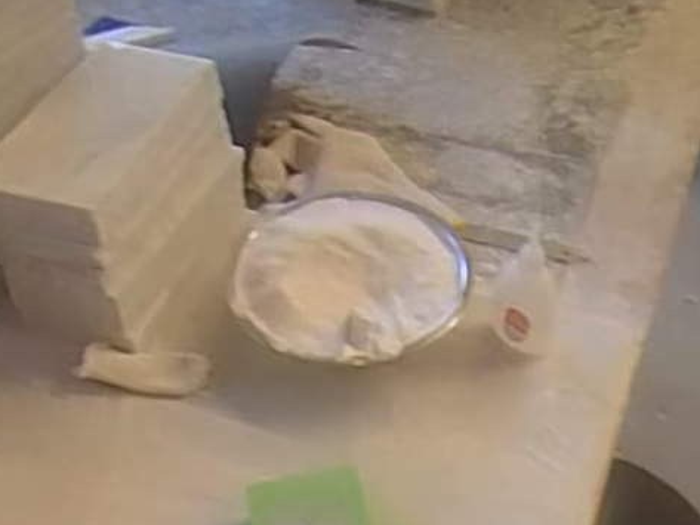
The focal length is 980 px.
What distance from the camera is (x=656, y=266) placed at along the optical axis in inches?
27.01

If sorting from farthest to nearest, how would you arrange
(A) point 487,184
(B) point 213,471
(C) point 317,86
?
1. (C) point 317,86
2. (A) point 487,184
3. (B) point 213,471

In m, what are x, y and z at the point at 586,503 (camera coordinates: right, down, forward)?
(0.135, 0.138, 0.548)

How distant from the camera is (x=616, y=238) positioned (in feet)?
2.303

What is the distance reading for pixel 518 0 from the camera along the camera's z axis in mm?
919

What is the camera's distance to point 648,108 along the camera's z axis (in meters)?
0.808

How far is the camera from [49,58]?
0.611m

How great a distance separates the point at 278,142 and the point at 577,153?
0.238 metres

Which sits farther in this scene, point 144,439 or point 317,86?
point 317,86

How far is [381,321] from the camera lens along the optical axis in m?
0.589

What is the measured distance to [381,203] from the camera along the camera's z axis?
2.170 feet

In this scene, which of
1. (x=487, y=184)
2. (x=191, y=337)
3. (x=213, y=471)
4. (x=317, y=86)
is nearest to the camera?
(x=213, y=471)

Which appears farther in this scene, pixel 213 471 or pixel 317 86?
pixel 317 86

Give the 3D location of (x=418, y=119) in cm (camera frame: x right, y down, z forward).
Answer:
(5.7, -11.8, 80.0)

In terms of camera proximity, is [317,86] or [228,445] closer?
[228,445]

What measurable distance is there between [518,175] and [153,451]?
0.348m

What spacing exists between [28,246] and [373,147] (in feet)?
0.860

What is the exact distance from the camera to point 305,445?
0.577 meters

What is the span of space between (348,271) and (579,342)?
0.154m

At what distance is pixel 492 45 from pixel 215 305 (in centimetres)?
38.5

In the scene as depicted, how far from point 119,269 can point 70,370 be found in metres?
0.075

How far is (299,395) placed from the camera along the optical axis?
603 mm

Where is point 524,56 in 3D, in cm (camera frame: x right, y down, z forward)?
(15.5, -18.3, 85.5)
